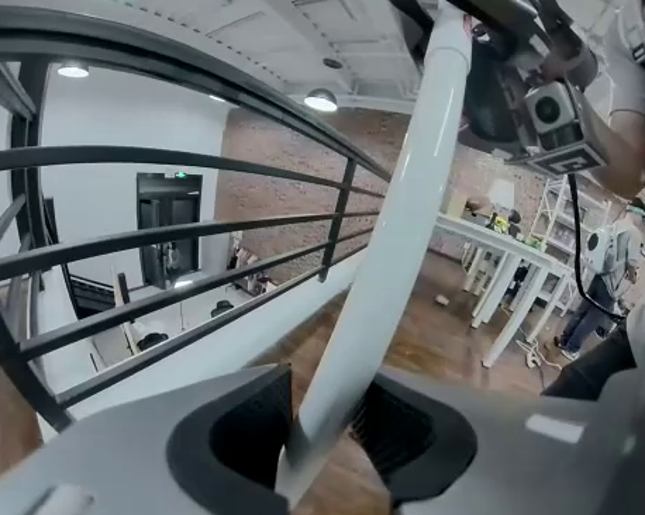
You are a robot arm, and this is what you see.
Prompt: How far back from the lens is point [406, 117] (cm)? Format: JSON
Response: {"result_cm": 352.4}

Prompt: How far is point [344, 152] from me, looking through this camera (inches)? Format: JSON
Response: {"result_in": 41.0}

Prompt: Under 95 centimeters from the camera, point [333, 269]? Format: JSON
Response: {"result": false}

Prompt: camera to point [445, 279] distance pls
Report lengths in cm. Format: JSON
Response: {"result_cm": 254.9}

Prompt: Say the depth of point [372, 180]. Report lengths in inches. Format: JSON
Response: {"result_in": 161.8}

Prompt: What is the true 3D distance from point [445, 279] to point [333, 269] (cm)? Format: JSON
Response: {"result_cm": 176.9}

